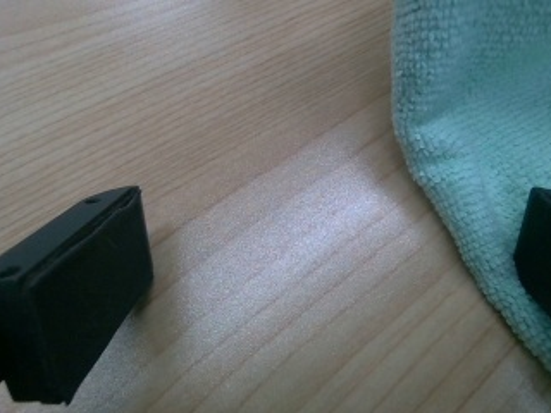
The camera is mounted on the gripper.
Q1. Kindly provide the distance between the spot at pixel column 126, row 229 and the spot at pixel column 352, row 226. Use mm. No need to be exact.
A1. 55mm

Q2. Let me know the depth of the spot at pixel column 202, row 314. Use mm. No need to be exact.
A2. 94mm

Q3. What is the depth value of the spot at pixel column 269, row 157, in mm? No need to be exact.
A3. 110mm

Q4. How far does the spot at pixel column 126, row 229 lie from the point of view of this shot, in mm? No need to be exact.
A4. 78mm

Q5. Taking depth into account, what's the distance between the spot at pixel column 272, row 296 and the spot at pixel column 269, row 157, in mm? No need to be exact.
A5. 40mm

